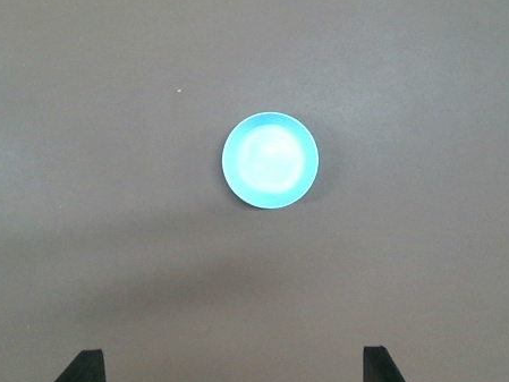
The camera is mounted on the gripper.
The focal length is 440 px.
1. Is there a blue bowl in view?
Yep
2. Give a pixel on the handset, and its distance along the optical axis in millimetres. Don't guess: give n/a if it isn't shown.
n/a
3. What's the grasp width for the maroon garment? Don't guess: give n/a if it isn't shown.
n/a
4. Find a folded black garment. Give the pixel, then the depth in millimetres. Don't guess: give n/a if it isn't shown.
n/a
